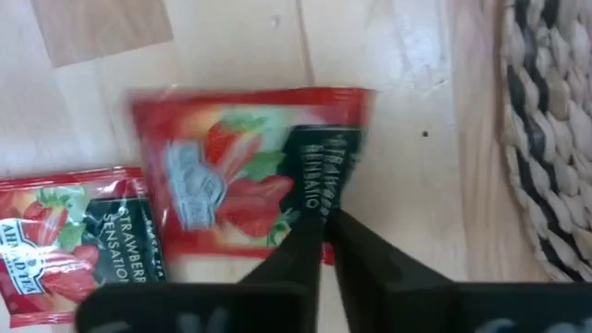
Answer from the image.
What's the depth of the spot at (555, 144) in this frame? Reply in plain English.
Answer:
The depth is 8.3 cm.
Is distance camera to the spot at (329, 187) smaller than 21 cm? Write 1 for yes and 0 for no.
Answer:
1
Let me know the depth of the spot at (19, 80). Reply in plain English.
Answer:
Maybe 9.3 cm.
